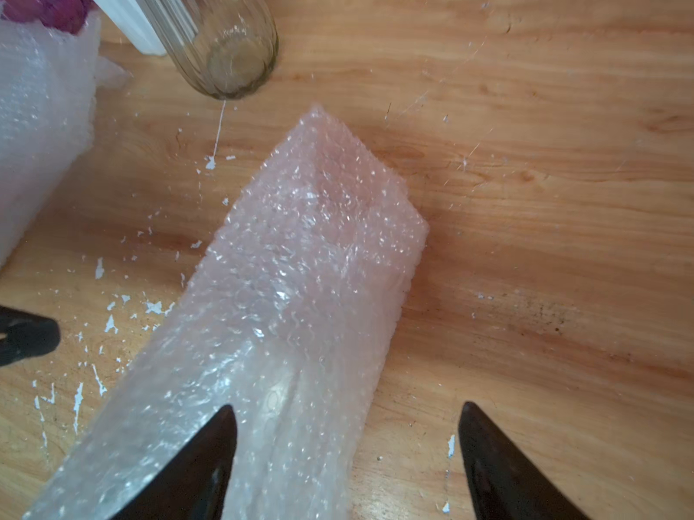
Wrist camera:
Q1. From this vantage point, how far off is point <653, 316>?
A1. ~0.189 m

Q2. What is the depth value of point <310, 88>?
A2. ~0.285 m

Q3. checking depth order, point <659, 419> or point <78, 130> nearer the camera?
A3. Point <659, 419>

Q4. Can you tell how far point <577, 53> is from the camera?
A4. ~0.242 m

